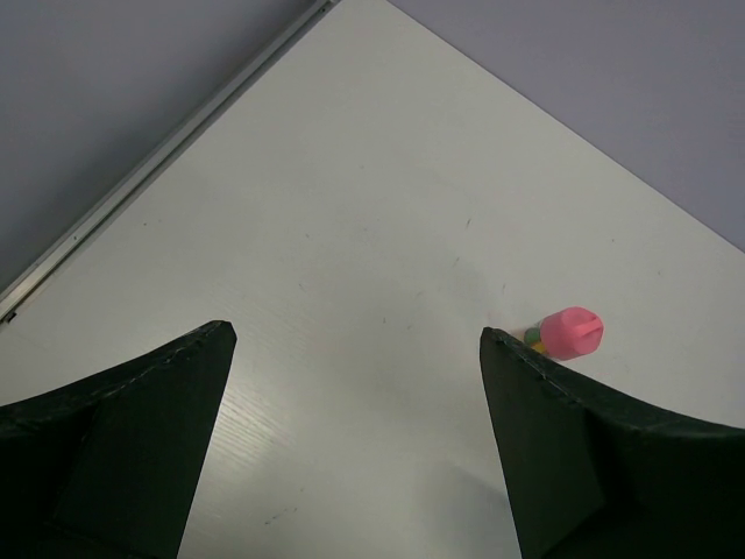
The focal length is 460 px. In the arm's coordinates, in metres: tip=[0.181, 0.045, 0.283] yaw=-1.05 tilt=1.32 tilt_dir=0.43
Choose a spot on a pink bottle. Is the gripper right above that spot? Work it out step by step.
Pink bottle: pixel (567, 334)
Going straight down, the gripper lands at: (256, 428)
Error right in the image: about 0.227 m
Error up in the image: about 0.070 m
Image right, in the arm's axes = (cos(yaw), sin(yaw)) = (cos(-1.05), sin(-1.05)) = (0.498, -0.867)
Image up, in the arm's axes = (-sin(yaw), cos(yaw)) = (0.867, 0.498)
Move = error right * image right + error up * image up = 0.227 * (0.498, -0.867) + 0.070 * (0.867, 0.498) = (0.174, -0.162) m
Target = tip + move = (0.181, 0.045) + (0.174, -0.162) = (0.355, -0.117) m
Distance to move = sqrt(0.174^2 + (-0.162)^2) = 0.238 m
Lined up (within 0.02 m)? 0.238 >= 0.02, so no
